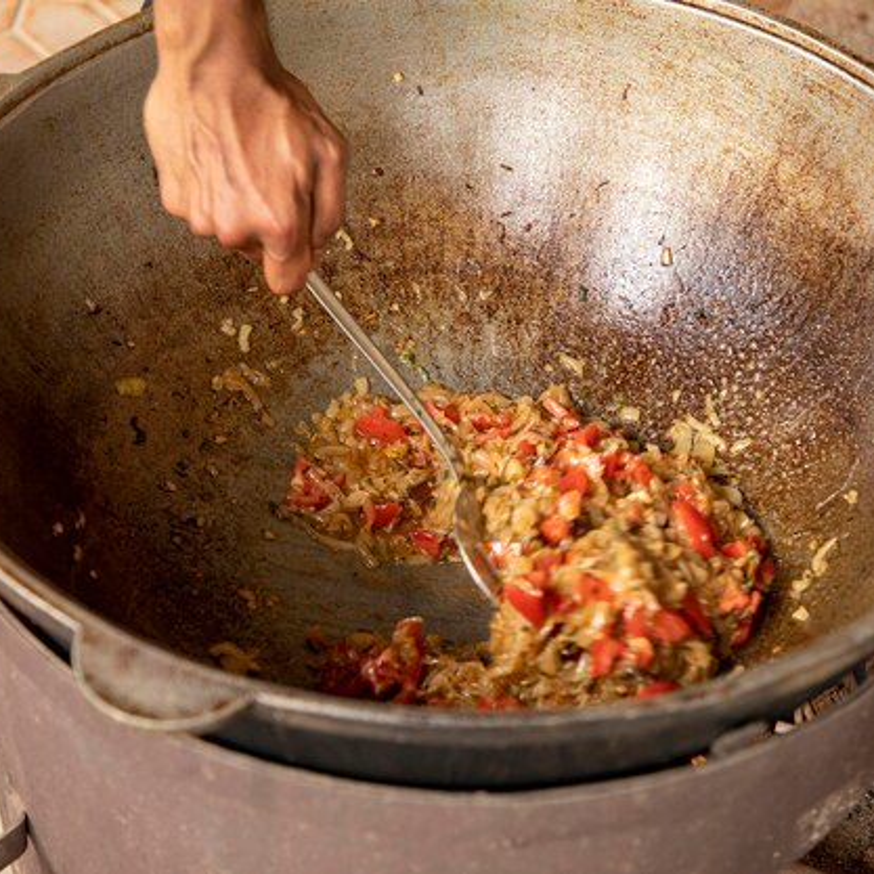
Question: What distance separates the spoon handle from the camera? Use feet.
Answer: 4.2 feet

